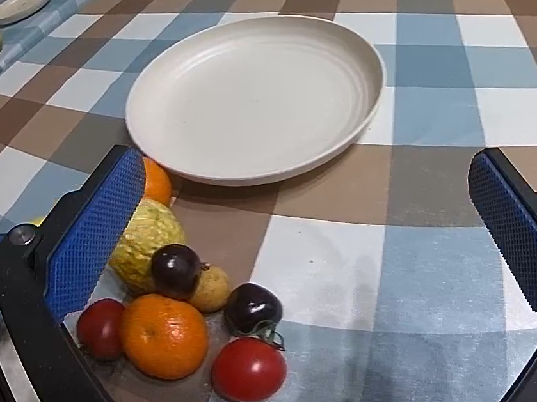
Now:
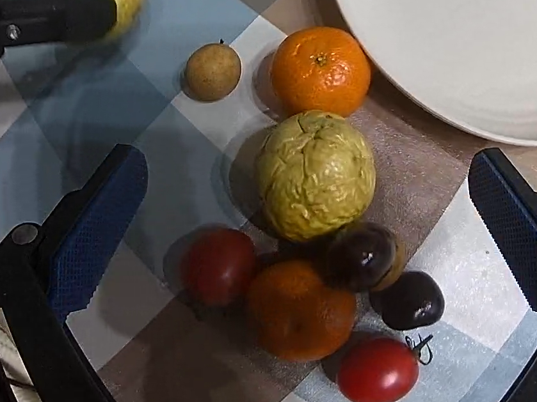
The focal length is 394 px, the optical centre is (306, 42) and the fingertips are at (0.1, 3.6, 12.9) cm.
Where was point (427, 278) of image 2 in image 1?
[253, 285]
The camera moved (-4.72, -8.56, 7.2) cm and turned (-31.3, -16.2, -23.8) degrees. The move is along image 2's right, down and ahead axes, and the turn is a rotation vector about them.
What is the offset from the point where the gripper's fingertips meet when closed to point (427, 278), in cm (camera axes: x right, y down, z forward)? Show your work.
Same point in image 1: (253, 285)
Lens distortion: noticeable, but triangulation still works here
Corrected for the turn = (253, 285) rotated by (31.3, 16.2, 23.8) degrees = (326, 34)
Parallax in y = 34 - 278 = -244 px
Pixels from centre = 34 - 42 = -8 px
Depth = (focal length × move down - pixels from centre × move ahead) / parallax = (394 × (-8.56) - (-8) × 7.2) / (-244) = (-3372.64 - (-57.6)) / (-244) = -3315.04 / (-244) = 13.6 cm
Right of the camera ≈ 5.1 cm
Down from the camera ≈ 9.8 cm
From the fingertips = (right, down, depth) - fingertips = (5.1, 9.8, 13.6) - (0.1, 3.6, 12.9) = (5.0, 6.2, 0.7) cm
Between the fingers? no
